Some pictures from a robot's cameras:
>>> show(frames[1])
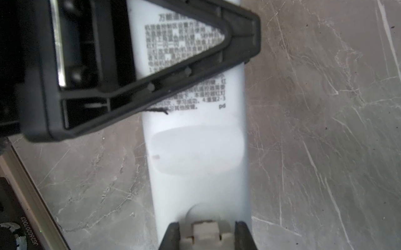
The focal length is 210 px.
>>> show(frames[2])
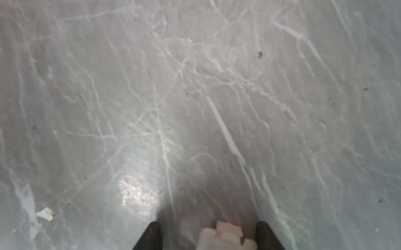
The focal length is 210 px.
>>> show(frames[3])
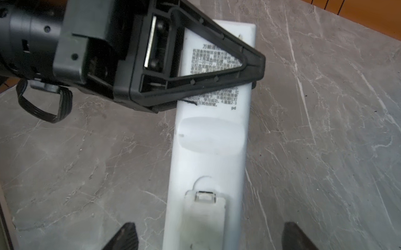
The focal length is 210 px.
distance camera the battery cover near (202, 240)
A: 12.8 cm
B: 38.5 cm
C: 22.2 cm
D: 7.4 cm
A
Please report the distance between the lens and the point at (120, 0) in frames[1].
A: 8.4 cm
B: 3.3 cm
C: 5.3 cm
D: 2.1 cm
A
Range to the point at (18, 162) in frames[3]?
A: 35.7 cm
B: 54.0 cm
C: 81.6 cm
A
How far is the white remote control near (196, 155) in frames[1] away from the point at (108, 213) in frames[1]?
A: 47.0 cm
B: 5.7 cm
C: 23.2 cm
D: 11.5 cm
C
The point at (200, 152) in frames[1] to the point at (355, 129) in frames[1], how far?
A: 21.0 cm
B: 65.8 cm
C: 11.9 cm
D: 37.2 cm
A
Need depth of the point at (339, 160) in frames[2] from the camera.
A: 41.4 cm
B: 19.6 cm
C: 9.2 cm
C
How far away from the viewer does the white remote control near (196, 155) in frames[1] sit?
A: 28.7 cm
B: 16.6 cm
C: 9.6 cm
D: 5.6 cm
C
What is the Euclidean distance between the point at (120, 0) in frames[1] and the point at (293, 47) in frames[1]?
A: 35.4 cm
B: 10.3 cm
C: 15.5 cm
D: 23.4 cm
D
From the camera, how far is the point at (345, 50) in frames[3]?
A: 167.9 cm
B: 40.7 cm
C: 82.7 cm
B
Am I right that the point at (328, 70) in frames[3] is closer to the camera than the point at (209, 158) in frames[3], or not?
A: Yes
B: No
B
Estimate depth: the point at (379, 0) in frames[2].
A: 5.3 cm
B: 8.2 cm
B
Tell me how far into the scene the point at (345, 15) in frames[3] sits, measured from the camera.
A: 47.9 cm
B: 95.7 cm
A
